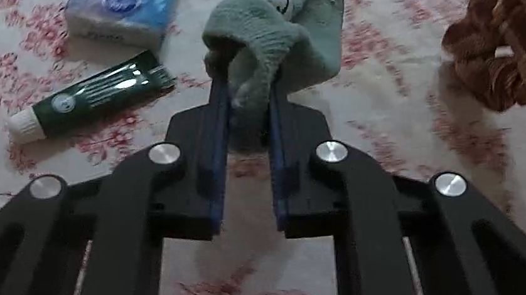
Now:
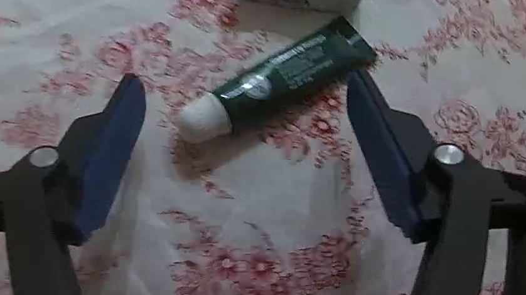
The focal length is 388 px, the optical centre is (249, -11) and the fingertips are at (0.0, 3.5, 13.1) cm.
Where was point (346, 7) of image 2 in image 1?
[152, 42]
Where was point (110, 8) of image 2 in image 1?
out of view
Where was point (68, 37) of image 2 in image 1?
out of view
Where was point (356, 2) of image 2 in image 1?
[161, 38]
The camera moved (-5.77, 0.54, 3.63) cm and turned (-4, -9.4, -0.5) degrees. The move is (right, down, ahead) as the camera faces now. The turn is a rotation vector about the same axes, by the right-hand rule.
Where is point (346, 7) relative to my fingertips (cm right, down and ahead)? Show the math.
In image 1: (152, 42)
Lens distortion: small
Without the rotation = (152, 42) rotated by (4, 9.4, 0.5) degrees = (218, 13)
Parallax in x = 218 - 346 = -128 px
Pixels from centre = 218 - 249 = -31 px
Depth = (focal length * move right - pixels from centre * move ahead) / parallax = (388 * (-5.77) - (-31) * 3.63) / (-128) = (-2238.76 - (-112.53)) / (-128) = -2126.23 / (-128) = 16.6 cm
Right of the camera ~ 4.3 cm
Down from the camera ~ 0.8 cm
From the fingertips = (right, down, depth) - fingertips = (4.3, 0.8, 16.6) - (0.0, 3.5, 13.1) = (4.3, -2.7, 3.5) cm
Is that point where the fingertips would close? no
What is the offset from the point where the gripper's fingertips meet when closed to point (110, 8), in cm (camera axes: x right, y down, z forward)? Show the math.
In image 1: out of view, so can't triangulate
Depth by eye ~ 16.0 cm
Right of the camera ~ -6.0 cm
Down from the camera ~ 0.8 cm
From the fingertips = (right, down, depth) - fingertips = (-6.0, 0.8, 16.0) - (0.0, 3.5, 13.1) = (-6.0, -2.7, 2.9) cm
Is that point where the fingertips would close? no
